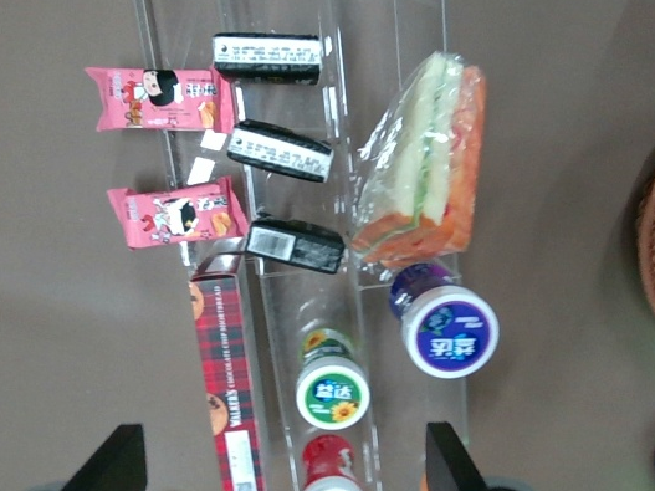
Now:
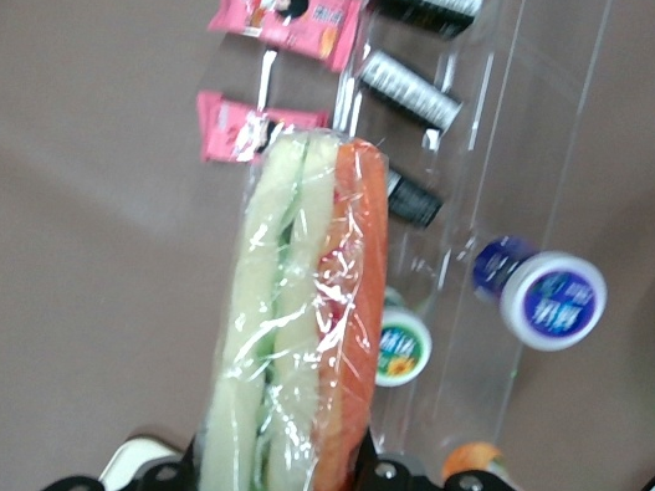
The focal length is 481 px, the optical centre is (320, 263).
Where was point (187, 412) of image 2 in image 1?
[194, 473]
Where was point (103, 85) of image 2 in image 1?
[28, 200]
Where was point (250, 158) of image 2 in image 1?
[173, 237]
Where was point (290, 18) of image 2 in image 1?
[165, 102]
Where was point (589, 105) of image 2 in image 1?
[491, 90]
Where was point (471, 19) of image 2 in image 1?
[317, 69]
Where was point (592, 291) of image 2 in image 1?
[482, 318]
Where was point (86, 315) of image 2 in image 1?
[76, 409]
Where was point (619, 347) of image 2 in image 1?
[593, 312]
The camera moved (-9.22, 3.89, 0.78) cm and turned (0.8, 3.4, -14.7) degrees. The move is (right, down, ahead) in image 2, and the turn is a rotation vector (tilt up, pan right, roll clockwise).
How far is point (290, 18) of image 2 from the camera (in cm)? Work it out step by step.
In image 1: (165, 102)
Lens distortion: small
Corrected for the turn = (165, 102) rotated by (-0.8, -3.4, 14.7) degrees = (180, 68)
Shift in x = 180 - 290 = -110 px
Pixels from centre = 180 - 320 = -140 px
Depth = (focal length * move right - pixels from centre * move ahead) / shift = (481 * (-9.22) - (-140) * 0.78) / (-110) = (-4434.82 - (-109.2)) / (-110) = -4325.62 / (-110) = 39.3 cm
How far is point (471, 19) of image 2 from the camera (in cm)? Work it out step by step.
In image 1: (317, 69)
Lens distortion: small
Corrected for the turn = (317, 69) rotated by (-0.8, -3.4, 14.7) degrees = (337, 79)
Shift in x = 337 - 471 = -134 px
Pixels from centre = 337 - 320 = 17 px
Depth = (focal length * move right - pixels from centre * move ahead) / shift = (481 * (-9.22) - 17 * 0.78) / (-134) = (-4434.82 - 13.26) / (-134) = -4448.08 / (-134) = 33.2 cm
